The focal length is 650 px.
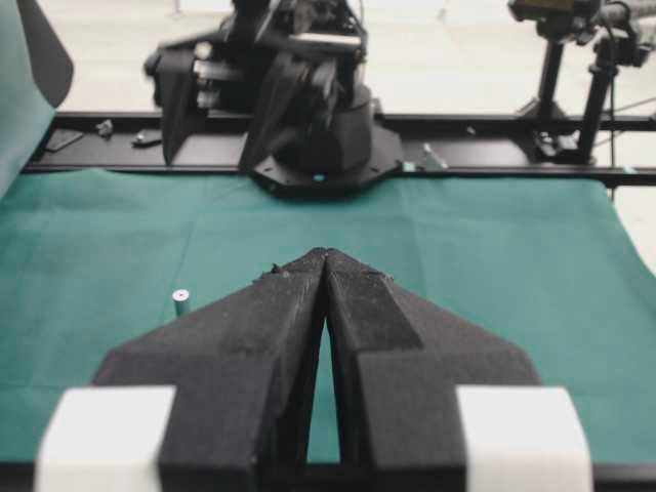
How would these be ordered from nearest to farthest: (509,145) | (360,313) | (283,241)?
(360,313) → (283,241) → (509,145)

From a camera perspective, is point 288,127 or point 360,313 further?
point 288,127

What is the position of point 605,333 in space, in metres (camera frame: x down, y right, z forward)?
(0.074, 0.232, 0.523)

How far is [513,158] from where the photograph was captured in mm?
756

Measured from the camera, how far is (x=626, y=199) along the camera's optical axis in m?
0.731

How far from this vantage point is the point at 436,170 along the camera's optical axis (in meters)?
0.703

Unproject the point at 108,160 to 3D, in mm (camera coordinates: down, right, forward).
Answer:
(-89, -227, 711)

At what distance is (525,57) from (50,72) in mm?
2607

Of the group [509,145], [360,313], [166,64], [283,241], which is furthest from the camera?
[509,145]

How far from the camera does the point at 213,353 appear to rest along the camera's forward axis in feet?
0.205

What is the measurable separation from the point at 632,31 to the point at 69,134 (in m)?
0.668

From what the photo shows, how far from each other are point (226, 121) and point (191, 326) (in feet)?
2.376

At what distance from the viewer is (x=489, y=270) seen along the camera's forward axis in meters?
0.576

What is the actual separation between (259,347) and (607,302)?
54.8 centimetres

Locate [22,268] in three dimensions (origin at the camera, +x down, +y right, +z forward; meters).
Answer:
(0.022, -0.250, 0.553)

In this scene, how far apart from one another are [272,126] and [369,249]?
0.234 meters

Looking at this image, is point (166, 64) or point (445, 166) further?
point (445, 166)

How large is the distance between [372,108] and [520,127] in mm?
223

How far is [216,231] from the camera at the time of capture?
0.610m

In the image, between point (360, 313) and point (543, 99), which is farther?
point (543, 99)

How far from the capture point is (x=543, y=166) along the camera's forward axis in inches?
28.37

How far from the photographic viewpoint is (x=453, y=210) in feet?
2.130

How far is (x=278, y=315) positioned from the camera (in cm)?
7.7
